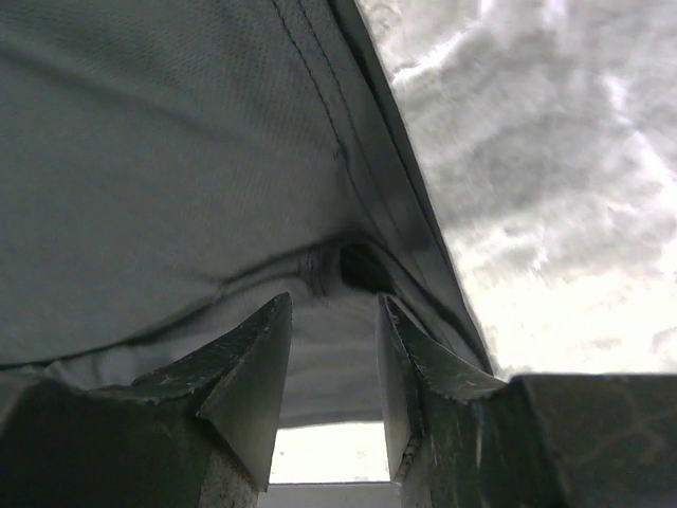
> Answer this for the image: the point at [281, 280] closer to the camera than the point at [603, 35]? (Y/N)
N
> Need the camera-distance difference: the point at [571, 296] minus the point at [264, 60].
Around 5.2 cm, I think.
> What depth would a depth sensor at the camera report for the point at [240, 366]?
I'd say 8.4 cm.
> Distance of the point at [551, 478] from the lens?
It's about 2.9 cm away.
